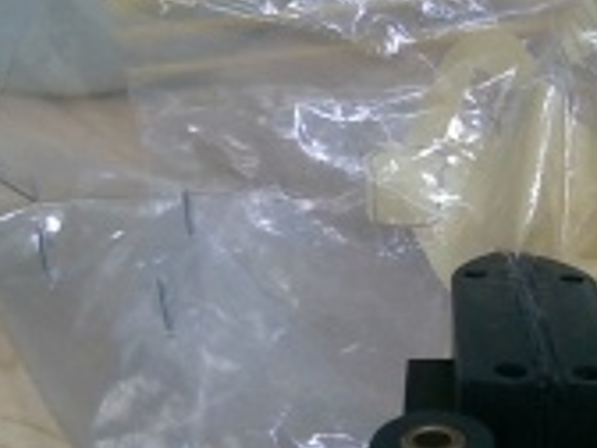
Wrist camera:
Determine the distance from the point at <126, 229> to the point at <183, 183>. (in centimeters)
1.7 centimeters
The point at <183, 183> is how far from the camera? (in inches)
7.3 inches
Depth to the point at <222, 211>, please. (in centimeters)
17.7 centimeters
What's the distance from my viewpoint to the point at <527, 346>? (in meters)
0.086 meters
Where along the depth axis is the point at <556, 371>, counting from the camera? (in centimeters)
8.0 centimeters
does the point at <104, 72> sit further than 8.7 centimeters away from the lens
yes
